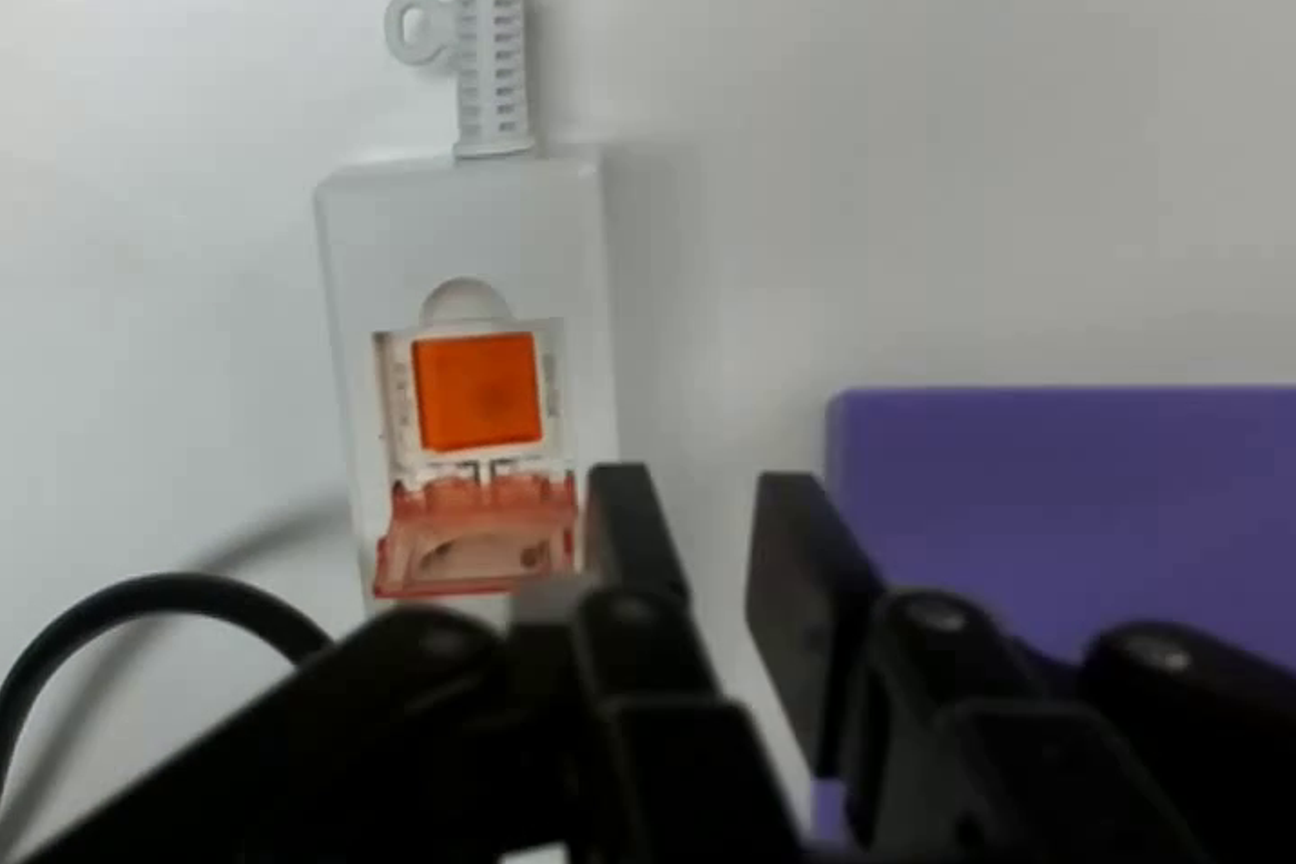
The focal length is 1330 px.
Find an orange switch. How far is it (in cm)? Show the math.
Pixel: (473, 370)
Endpoints: (417, 396), (536, 385)
Apparent span = sqrt((536 - 417)**2 + (396 - 385)**2) = 120 px
True span ~ 2.2 cm
Depth = focal length * true span / apparent span = 1330 * 2.2 / 120 = 24.4 cm
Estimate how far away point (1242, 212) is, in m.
0.254
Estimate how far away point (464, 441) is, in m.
0.243
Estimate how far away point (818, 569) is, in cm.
14.4
